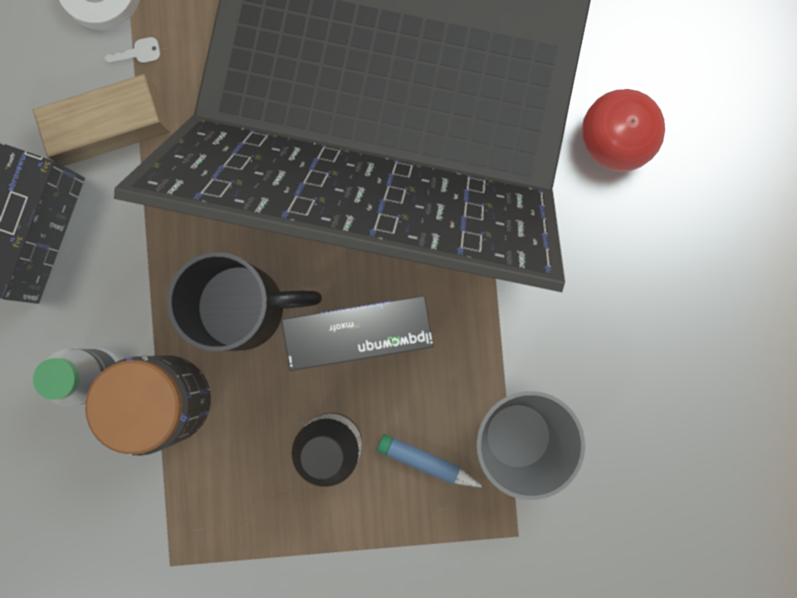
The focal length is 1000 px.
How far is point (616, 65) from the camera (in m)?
0.840
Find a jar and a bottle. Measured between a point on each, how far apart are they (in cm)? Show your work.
Jar: at (147, 404), depth ~ 70.8 cm
Bottle: at (70, 374), depth ~ 71.9 cm
Difference across the image ~ 6.1 cm
Depth difference = 71.9 - 70.8 = 1.1 cm
Total distance = sqrt(difference across the image**2 + depth difference**2) = sqrt(6.1**2 + 1.1**2) = 6.2 cm
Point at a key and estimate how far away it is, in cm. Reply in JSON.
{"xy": [139, 51], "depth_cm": 83.6}
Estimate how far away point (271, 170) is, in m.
0.739
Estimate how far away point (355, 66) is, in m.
0.825
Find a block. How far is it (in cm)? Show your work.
Location: (101, 120)
Edge pixels: (41, 139), (160, 102)
Size in the image = sqrt((160 - 41)**2 + (139 - 102)**2) = 125 px
Physical size ~ 9.7 cm
Depth = focal length * physical size / size in the image = 1000 * 9.7 / 125 = 77.6 cm
